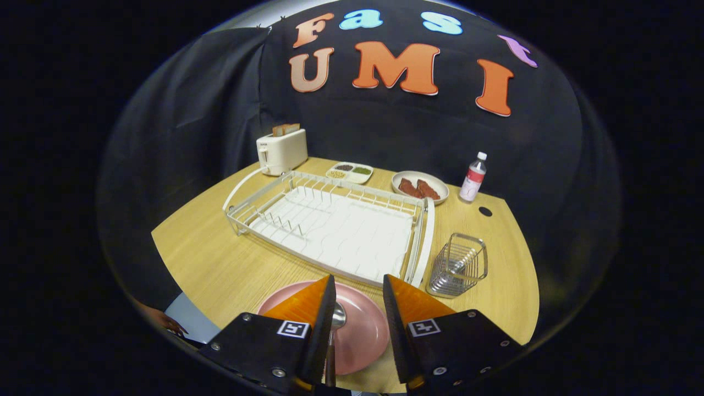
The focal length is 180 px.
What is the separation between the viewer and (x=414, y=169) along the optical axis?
71.2 centimetres

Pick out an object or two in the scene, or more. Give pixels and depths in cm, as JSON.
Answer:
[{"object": "dish rack", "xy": [329, 225], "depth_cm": 39.7}]

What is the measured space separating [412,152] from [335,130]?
0.367 m

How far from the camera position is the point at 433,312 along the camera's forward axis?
80 mm

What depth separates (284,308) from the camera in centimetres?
8.8

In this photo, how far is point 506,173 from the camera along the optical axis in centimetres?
53.1

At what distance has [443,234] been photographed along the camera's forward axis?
0.399 meters

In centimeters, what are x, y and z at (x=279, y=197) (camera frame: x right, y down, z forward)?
(-22.3, -2.6, 48.1)

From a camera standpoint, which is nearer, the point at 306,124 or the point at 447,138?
the point at 447,138

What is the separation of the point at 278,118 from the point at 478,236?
1.107 m

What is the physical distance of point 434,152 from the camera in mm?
634

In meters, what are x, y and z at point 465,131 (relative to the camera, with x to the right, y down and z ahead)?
(0.404, -0.314, 0.532)

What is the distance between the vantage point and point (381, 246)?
1.155ft

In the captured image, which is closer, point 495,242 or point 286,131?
point 495,242

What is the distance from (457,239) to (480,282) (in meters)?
0.138

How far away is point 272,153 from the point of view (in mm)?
529

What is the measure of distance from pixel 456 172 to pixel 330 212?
20.90 inches

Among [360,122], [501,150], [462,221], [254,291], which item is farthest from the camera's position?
[360,122]
